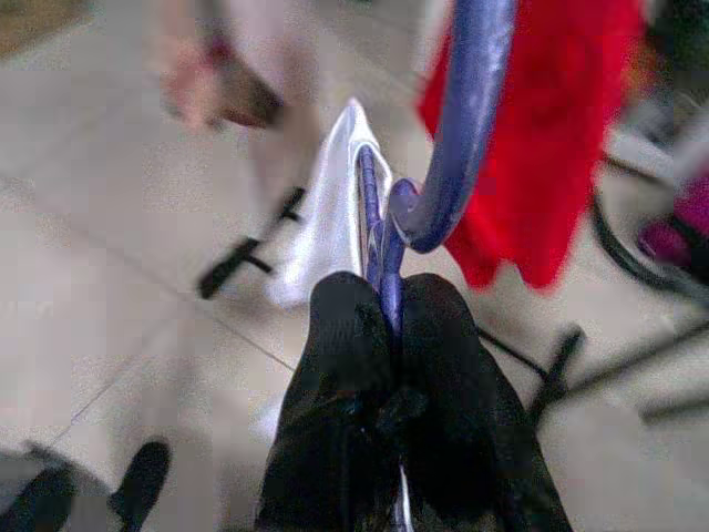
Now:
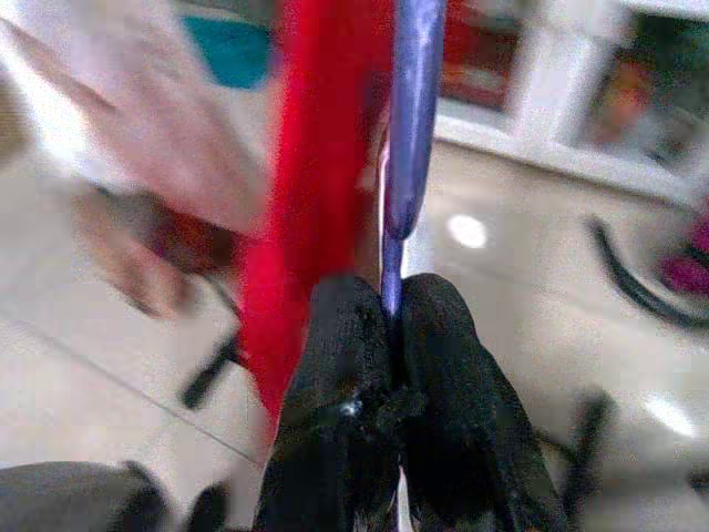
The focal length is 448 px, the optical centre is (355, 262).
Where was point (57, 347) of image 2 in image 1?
[79, 224]
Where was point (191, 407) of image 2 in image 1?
[206, 297]
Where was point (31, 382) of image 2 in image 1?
[53, 252]
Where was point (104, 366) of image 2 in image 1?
[126, 247]
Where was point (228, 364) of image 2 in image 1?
[246, 260]
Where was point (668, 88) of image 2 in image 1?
[674, 69]
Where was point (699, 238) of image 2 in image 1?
[683, 211]
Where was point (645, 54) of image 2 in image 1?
[663, 38]
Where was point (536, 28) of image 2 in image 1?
out of view
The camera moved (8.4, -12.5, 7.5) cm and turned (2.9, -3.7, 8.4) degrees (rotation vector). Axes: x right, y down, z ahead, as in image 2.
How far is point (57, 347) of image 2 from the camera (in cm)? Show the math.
In image 1: (79, 224)
Lens distortion: small
Without the rotation = (79, 224) rotated by (-2.9, 3.7, -8.4) degrees = (117, 285)
Shift in y = 285 - 347 = -62 px
Pixels from centre = 285 - 262 = 23 px
Depth = (focal length * move down - pixels from centre * move ahead) / shift = (448 * (-12.5) - 23 * 7.5) / (-62) = (-5600 - 172.5) / (-62) = -5772.5 / (-62) = 93.1 cm
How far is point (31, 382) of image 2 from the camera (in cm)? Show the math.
In image 1: (53, 252)
Lens distortion: small
Without the rotation = (53, 252) rotated by (-2.9, 3.7, -8.4) degrees = (96, 315)
Shift in y = 315 - 382 = -67 px
Pixels from centre = 315 - 262 = 53 px
Depth = (focal length * move down - pixels from centre * move ahead) / shift = (448 * (-12.5) - 53 * 7.5) / (-67) = (-5600 - 397.5) / (-67) = -5997.5 / (-67) = 89.5 cm
